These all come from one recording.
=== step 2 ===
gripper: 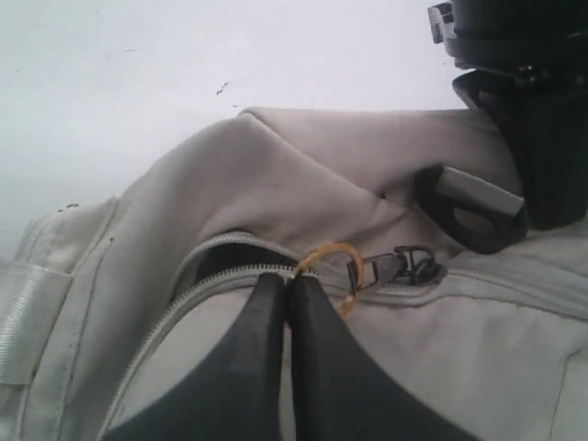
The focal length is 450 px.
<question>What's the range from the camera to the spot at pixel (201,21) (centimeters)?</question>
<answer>35.6 cm.</answer>
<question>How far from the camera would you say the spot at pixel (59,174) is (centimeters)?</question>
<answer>29.5 cm.</answer>
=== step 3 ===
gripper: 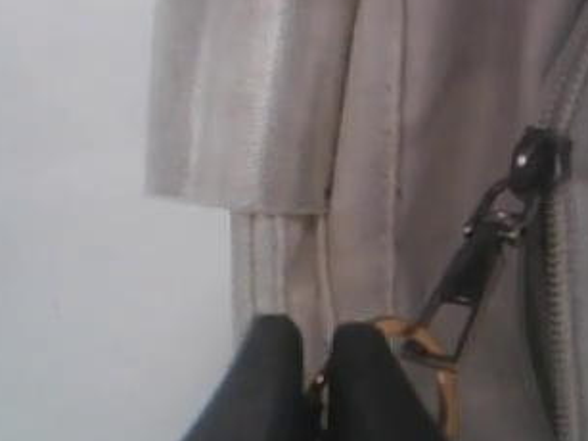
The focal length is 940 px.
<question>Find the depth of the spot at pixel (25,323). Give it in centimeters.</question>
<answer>30.3 cm.</answer>
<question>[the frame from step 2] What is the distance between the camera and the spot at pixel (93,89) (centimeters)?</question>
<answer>31.8 cm.</answer>
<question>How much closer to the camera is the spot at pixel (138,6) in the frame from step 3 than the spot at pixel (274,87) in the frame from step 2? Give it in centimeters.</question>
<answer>5.0 cm.</answer>
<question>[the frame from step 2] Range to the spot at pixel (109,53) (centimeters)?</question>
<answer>32.9 cm.</answer>
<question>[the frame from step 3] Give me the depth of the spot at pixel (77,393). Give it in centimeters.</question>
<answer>30.2 cm.</answer>
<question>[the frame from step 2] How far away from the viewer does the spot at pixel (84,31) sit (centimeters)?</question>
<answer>32.9 cm.</answer>
